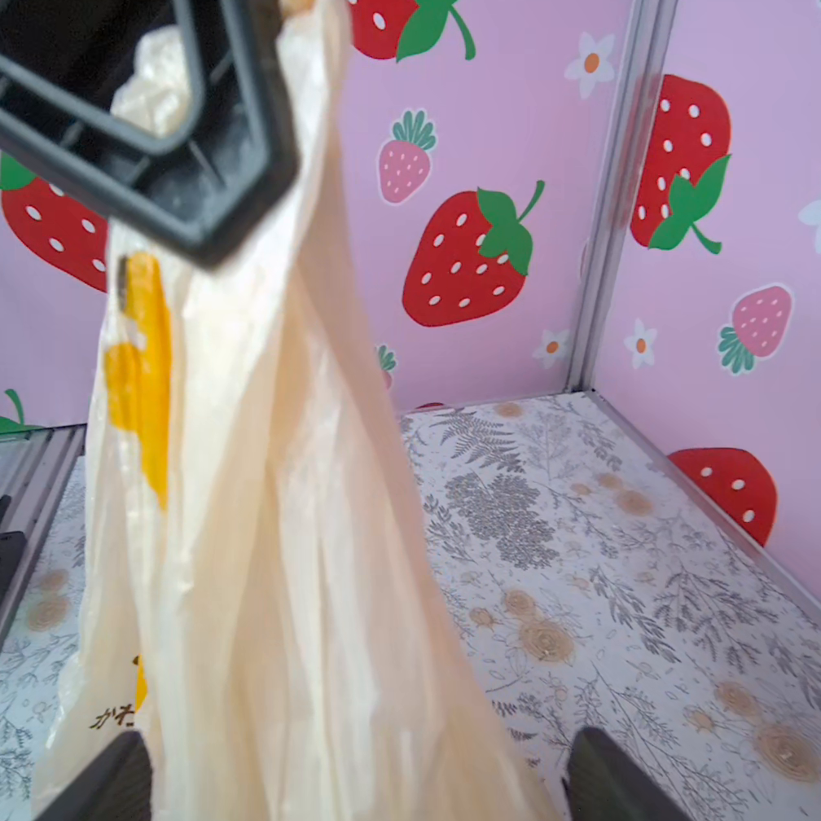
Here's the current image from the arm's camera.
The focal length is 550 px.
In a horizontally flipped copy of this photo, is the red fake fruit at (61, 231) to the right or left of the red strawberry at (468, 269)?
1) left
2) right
2)

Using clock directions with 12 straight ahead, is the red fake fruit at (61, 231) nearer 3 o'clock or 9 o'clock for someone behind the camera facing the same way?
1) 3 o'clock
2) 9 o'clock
2)

